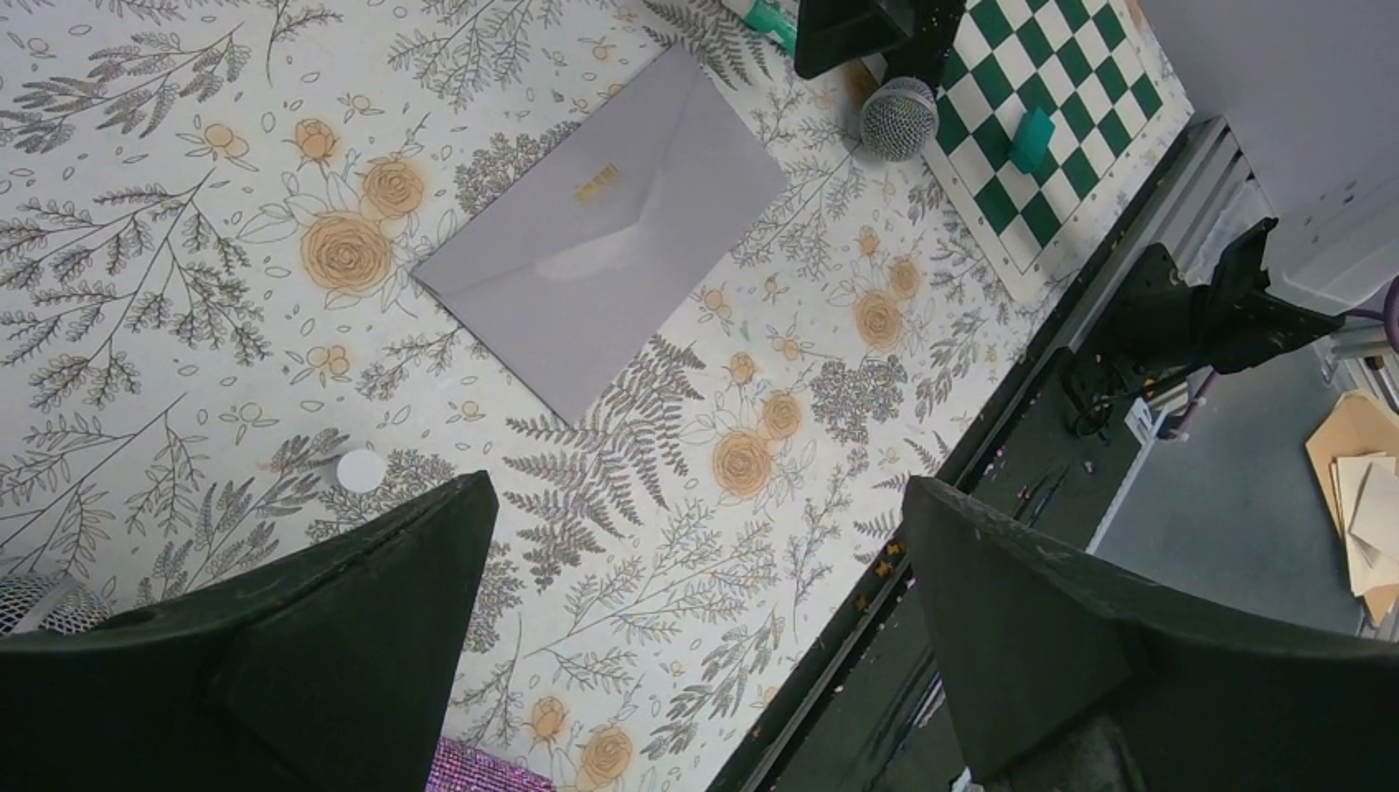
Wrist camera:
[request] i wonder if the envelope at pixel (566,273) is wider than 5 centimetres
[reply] Yes
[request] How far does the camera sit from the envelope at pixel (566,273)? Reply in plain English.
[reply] In this image, the depth of the envelope at pixel (566,273) is roughly 38.3 centimetres.
